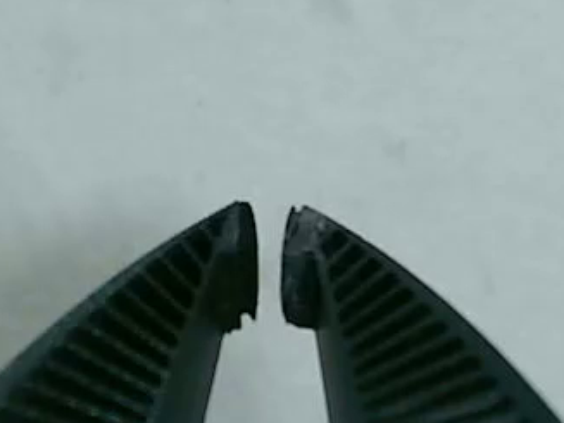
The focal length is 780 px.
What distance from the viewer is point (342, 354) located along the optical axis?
10.1 cm

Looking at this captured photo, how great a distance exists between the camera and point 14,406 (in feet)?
0.299

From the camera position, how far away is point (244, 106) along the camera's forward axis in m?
0.153

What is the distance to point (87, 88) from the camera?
0.147m

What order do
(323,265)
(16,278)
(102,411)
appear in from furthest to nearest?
(16,278), (323,265), (102,411)

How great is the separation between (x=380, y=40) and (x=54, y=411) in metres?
0.100

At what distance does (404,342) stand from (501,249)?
6.8cm

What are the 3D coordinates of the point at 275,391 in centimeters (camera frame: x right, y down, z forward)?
(-0.1, 3.3, 15.1)

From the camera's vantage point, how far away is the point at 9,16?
5.69 inches

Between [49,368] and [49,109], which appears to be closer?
[49,368]

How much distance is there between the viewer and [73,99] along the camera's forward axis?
14.6 centimetres

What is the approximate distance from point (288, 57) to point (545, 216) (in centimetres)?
6.3

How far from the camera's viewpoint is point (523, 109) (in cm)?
16.5

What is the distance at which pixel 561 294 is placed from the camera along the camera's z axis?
16.4cm

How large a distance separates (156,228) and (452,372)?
70 mm

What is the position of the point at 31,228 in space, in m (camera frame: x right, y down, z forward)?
(-0.045, 0.003, 0.143)

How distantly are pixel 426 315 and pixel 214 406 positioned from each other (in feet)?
0.189

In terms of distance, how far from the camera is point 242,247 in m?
0.124

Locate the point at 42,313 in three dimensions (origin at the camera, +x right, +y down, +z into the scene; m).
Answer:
(-0.043, 0.018, 0.142)

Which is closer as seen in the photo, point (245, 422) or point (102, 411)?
point (102, 411)

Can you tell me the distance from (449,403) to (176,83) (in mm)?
85

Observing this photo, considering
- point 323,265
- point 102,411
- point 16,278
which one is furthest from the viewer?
point 16,278
